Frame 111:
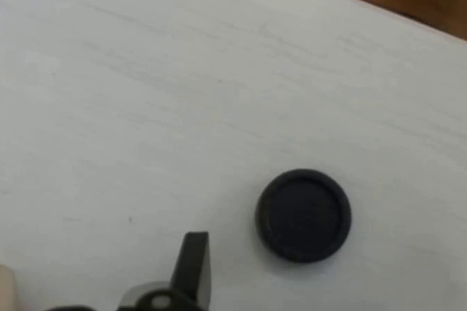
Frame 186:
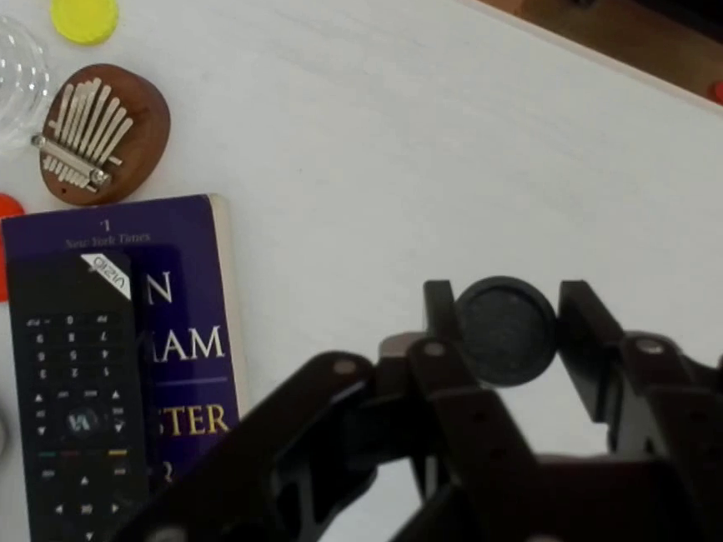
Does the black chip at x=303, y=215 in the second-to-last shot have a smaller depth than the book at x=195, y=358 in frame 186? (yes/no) yes
